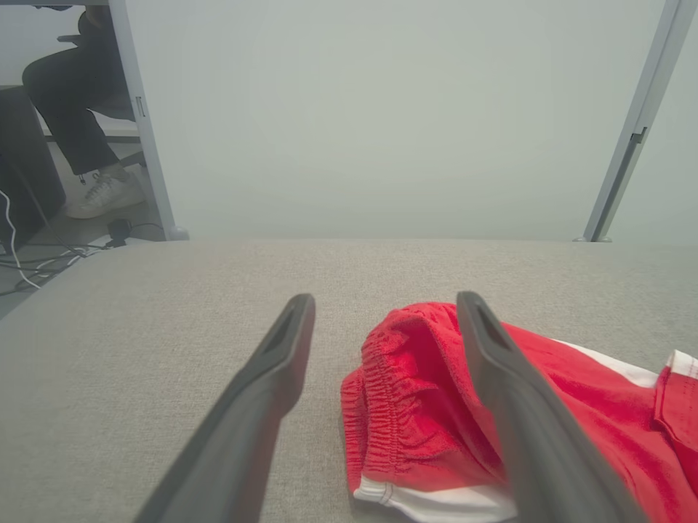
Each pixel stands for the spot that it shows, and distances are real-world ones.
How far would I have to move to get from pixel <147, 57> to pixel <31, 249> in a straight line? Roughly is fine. 102 centimeters
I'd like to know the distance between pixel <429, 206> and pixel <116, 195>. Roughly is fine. 143 centimeters
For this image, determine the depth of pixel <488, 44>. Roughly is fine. 65 centimeters
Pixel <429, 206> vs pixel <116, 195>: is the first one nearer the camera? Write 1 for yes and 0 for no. 1
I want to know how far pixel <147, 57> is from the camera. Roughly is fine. 68 centimeters
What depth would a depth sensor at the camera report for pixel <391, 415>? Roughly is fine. 18 centimeters
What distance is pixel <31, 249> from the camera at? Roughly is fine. 131 centimeters
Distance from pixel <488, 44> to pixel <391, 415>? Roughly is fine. 71 centimeters
